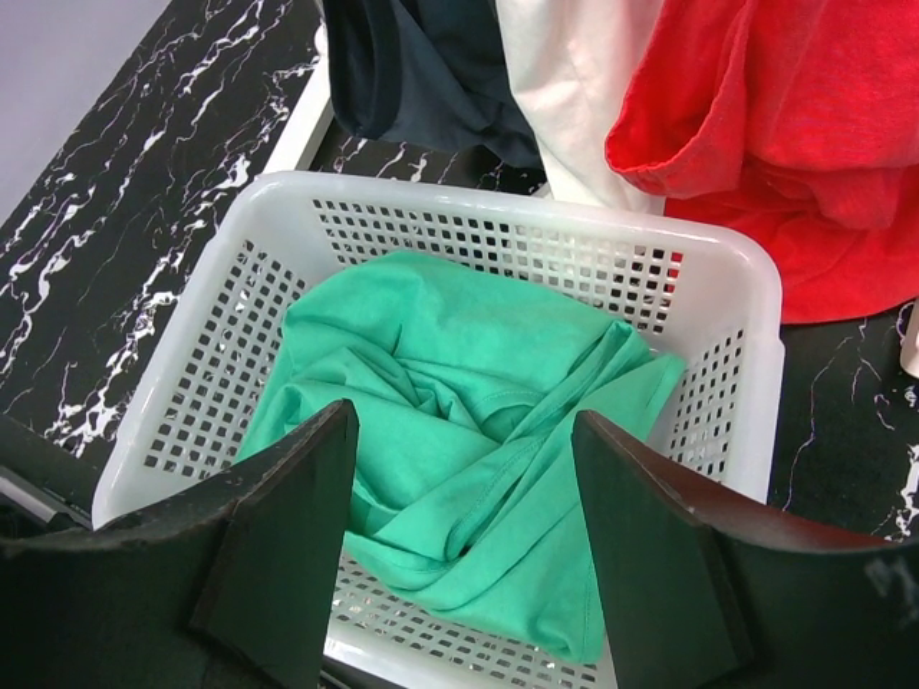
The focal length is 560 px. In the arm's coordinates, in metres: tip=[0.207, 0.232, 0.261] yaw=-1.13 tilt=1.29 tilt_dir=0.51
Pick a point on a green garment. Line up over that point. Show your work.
Green garment: at (467, 369)
Where the gripper would land: (532, 504)
Error right in the picture: about -0.037 m
Error up in the picture: about 0.083 m
Picture right, in the arm's axes = (cos(yaw), sin(yaw)) = (cos(-1.13), sin(-1.13)) = (0.427, -0.904)
Picture up, in the arm's axes = (-sin(yaw), cos(yaw)) = (0.904, 0.427)
Move = error right * picture right + error up * picture up = -0.037 * (0.427, -0.904) + 0.083 * (0.904, 0.427) = (0.059, 0.069) m
Target = tip + move = (0.207, 0.232) + (0.059, 0.069) = (0.266, 0.301) m
Distance to move = sqrt(0.059^2 + 0.069^2) = 0.091 m
Lined up before the move (within 0.02 m)? 0.091 >= 0.02, so no
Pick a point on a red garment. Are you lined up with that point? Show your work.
Red garment: at (770, 115)
Where the gripper would land: (532, 504)
Error right in the picture: about 0.121 m
Error up in the picture: about 0.145 m
Picture right, in the arm's axes = (cos(yaw), sin(yaw)) = (cos(-1.13), sin(-1.13)) = (0.427, -0.904)
Picture up, in the arm's axes = (-sin(yaw), cos(yaw)) = (0.904, 0.427)
Move = error right * picture right + error up * picture up = 0.121 * (0.427, -0.904) + 0.145 * (0.904, 0.427) = (0.183, -0.047) m
Target = tip + move = (0.207, 0.232) + (0.183, -0.047) = (0.390, 0.185) m
Distance to move = sqrt(0.183^2 + (-0.047)^2) = 0.189 m
Lined up (within 0.02 m)? 0.189 >= 0.02, so no
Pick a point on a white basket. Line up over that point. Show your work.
White basket: at (694, 286)
Where the gripper would land: (532, 504)
Error right in the picture: about 0.100 m
Error up in the picture: about 0.125 m
Picture right, in the arm's axes = (cos(yaw), sin(yaw)) = (cos(-1.13), sin(-1.13)) = (0.427, -0.904)
Picture up, in the arm's axes = (-sin(yaw), cos(yaw)) = (0.904, 0.427)
Move = error right * picture right + error up * picture up = 0.100 * (0.427, -0.904) + 0.125 * (0.904, 0.427) = (0.156, -0.037) m
Target = tip + move = (0.207, 0.232) + (0.156, -0.037) = (0.363, 0.195) m
Distance to move = sqrt(0.156^2 + (-0.037)^2) = 0.160 m
Lined up before the move (within 0.02 m)? 0.160 >= 0.02, so no
